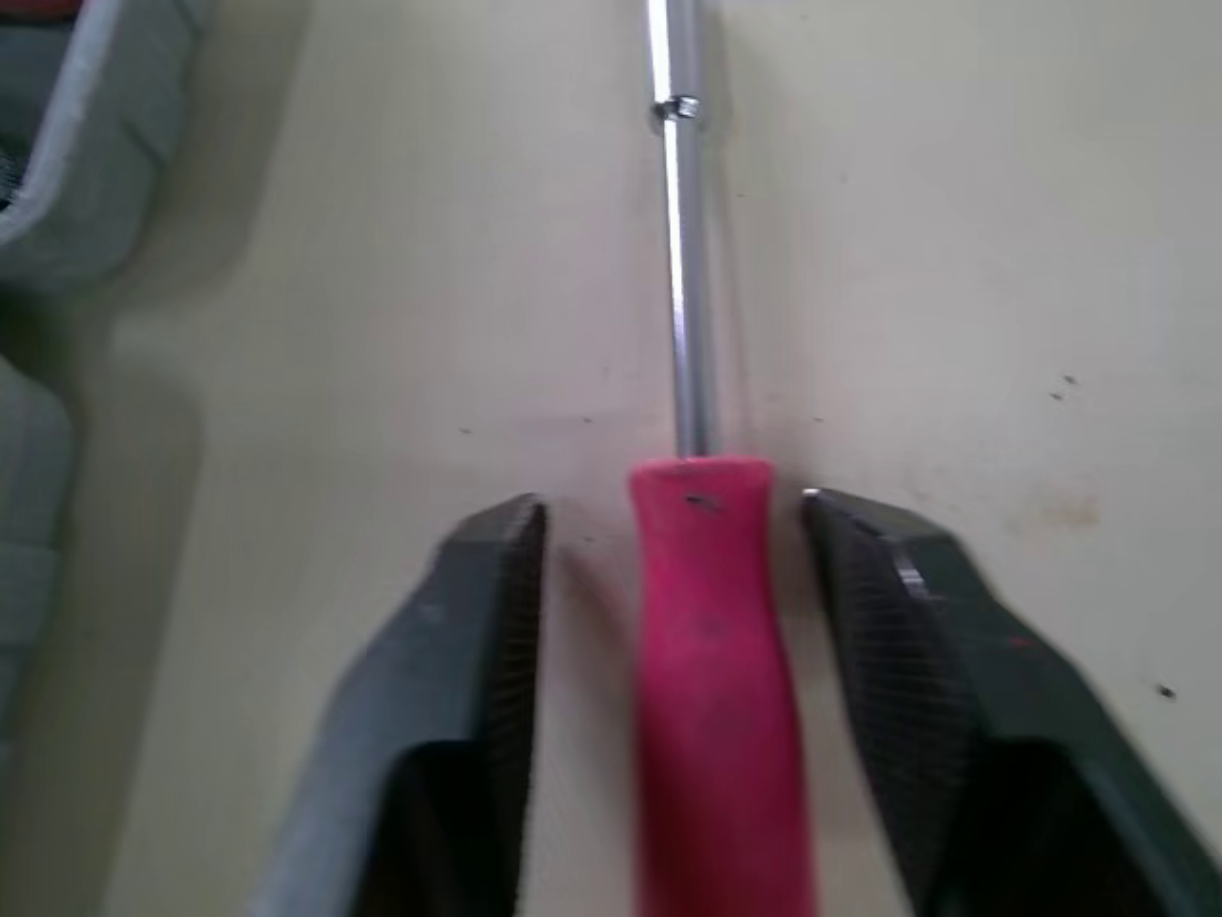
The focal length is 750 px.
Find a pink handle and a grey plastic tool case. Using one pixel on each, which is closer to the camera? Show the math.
Pink handle: at (718, 746), depth ≈ 8.3 cm
Grey plastic tool case: at (100, 119), depth ≈ 10.8 cm
Comparison: 8.3 < 10.8
Closer: pink handle
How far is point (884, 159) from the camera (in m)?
0.124
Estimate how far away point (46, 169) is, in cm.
10.4
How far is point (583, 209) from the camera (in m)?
0.125
